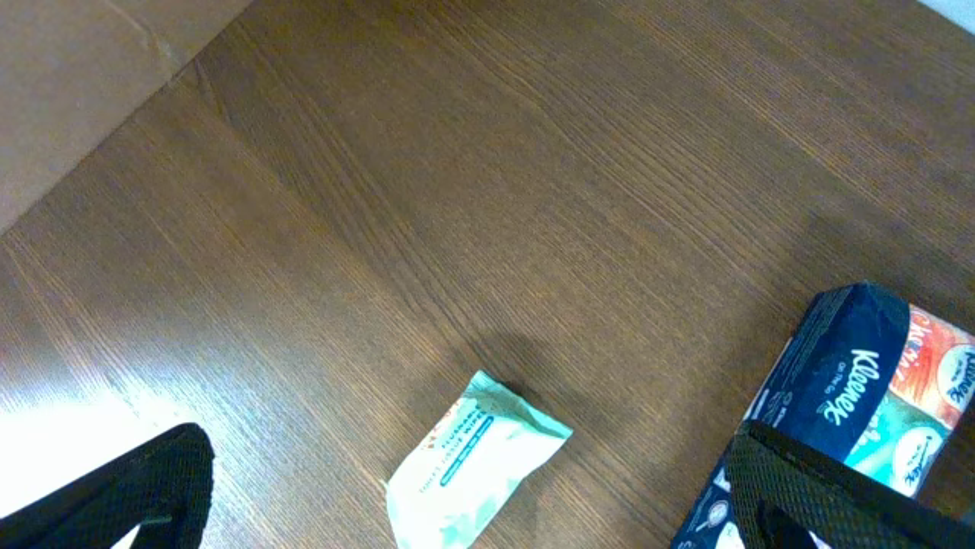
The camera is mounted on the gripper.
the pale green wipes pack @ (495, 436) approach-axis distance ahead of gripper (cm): 14.7
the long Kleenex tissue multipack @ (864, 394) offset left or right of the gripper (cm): 19.9 to the right
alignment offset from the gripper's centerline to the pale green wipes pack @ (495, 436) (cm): 0.5 to the right; 13.9 down
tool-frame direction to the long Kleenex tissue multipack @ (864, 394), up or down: down
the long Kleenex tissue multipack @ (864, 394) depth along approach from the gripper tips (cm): 13.4
